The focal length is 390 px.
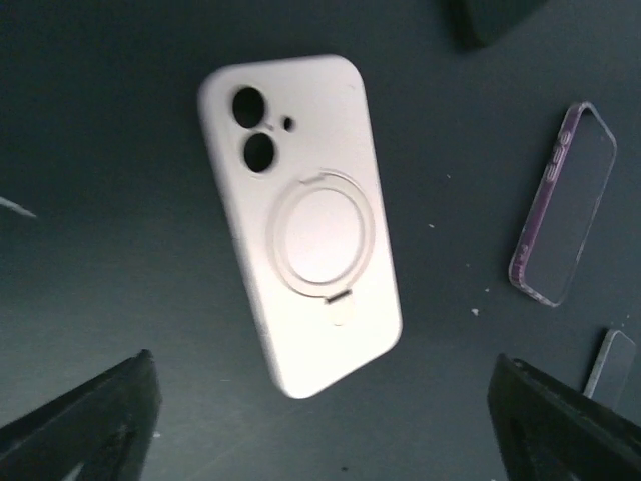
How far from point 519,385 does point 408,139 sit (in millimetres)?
159

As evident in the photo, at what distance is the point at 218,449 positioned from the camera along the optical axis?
7.06 inches

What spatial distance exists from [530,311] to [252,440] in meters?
0.24

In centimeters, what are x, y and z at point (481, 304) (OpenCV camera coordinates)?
(11.2, 4.2, 27.4)

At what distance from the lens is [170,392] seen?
16.3 centimetres

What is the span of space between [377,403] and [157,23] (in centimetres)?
21.7

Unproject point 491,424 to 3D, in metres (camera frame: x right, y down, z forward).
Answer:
(0.133, 0.141, 0.305)

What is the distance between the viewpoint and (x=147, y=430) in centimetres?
9.1

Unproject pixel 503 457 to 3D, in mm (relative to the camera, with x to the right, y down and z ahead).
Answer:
(42, 49, 89)

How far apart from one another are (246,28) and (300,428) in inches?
7.46

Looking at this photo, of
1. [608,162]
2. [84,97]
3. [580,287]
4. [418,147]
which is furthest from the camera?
[580,287]

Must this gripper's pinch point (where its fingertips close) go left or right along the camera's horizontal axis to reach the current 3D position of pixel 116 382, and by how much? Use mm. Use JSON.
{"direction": "left", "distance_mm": 41}

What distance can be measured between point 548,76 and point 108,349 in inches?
12.57

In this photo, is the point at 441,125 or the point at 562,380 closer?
the point at 441,125

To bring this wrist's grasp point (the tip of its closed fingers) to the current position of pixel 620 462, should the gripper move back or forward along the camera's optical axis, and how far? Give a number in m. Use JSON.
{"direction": "back", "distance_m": 0.041}

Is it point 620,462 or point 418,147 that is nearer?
point 620,462

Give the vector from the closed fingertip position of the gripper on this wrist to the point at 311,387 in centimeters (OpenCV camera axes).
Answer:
(-0.5, 3.7, 9.6)

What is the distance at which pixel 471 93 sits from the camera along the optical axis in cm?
23.7

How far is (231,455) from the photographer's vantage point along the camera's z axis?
183mm

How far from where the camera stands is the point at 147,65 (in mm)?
141

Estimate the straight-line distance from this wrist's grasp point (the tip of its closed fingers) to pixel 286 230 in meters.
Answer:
0.08

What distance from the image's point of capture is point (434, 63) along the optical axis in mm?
217

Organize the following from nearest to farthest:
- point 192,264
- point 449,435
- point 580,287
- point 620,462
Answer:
1. point 620,462
2. point 192,264
3. point 449,435
4. point 580,287

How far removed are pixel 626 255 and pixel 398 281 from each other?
0.32 m

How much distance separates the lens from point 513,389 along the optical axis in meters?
0.08

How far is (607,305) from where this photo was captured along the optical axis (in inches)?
15.56
